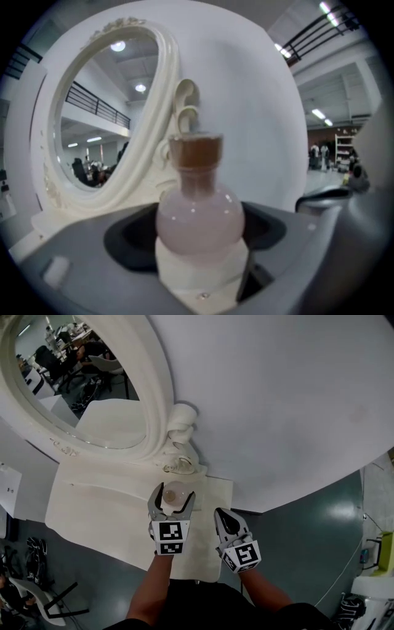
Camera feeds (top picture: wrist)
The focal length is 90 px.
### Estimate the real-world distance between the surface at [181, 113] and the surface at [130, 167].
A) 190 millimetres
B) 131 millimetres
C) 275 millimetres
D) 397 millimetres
B

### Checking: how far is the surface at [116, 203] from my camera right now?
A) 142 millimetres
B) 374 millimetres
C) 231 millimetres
A

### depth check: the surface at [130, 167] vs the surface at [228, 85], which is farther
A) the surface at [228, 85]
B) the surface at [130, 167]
A

